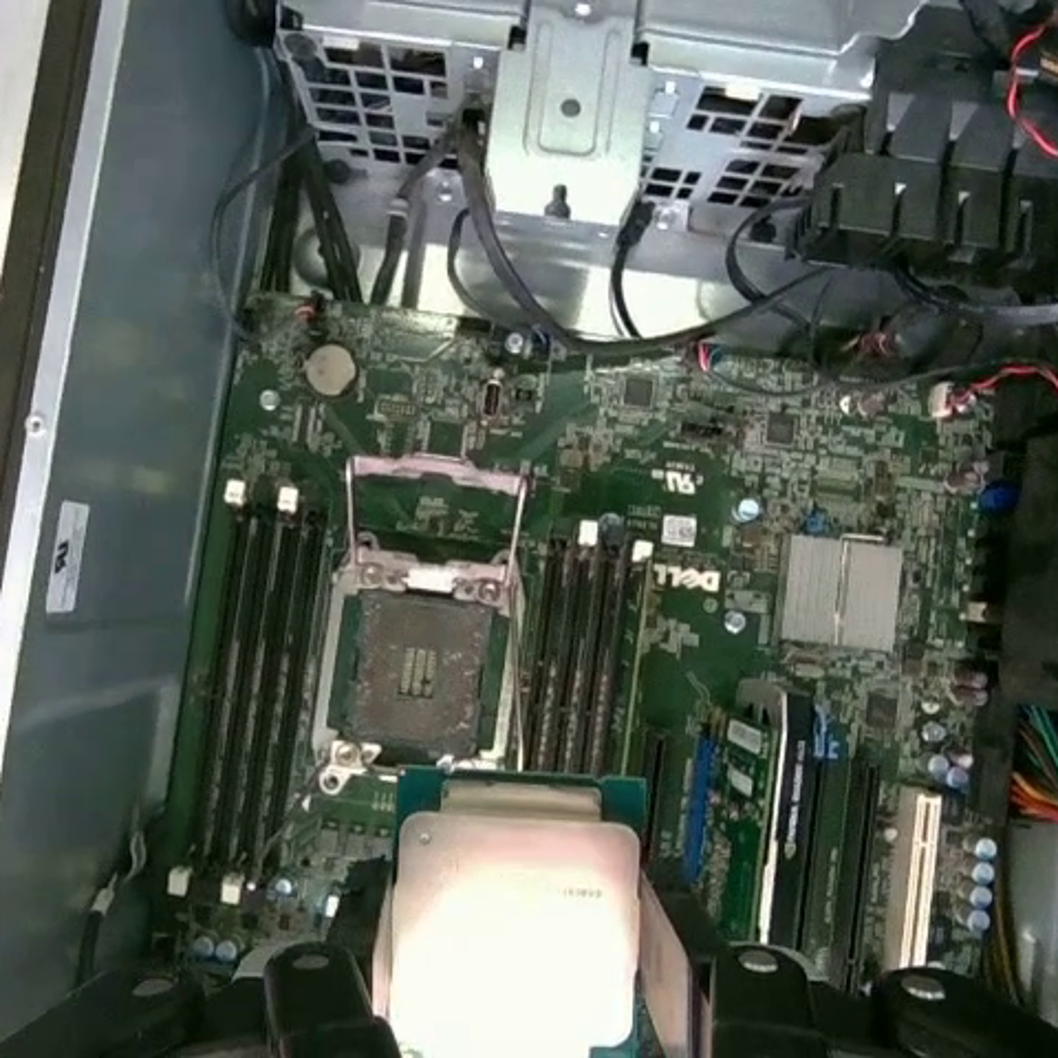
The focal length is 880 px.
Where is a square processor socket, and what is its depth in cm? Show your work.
Location: (422, 649)
Edge pixels: (410, 747), (429, 599)
Size in the image = √((429 − 410)² + (747 − 599)²) = 149 px
True size ≈ 5.8 cm
Depth = focal length × true size ÷ size in the image = 880 × 5.8 ÷ 149 = 34.3 cm
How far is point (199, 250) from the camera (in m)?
0.303
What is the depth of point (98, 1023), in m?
0.095
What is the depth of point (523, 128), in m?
0.273
